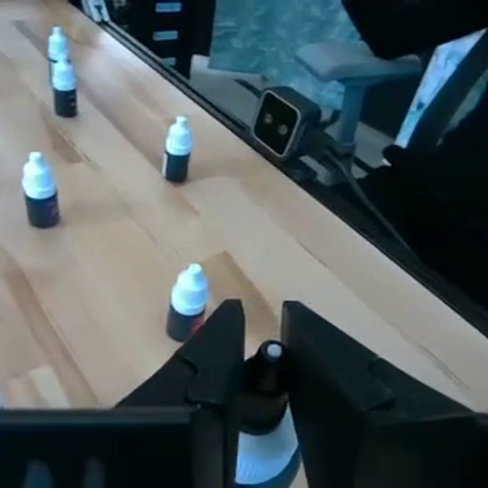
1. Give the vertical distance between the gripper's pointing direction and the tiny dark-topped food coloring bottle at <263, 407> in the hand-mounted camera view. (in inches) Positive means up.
-0.5
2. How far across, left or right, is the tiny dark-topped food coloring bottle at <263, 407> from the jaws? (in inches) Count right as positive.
-0.1
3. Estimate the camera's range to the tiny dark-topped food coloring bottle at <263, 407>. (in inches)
3.9
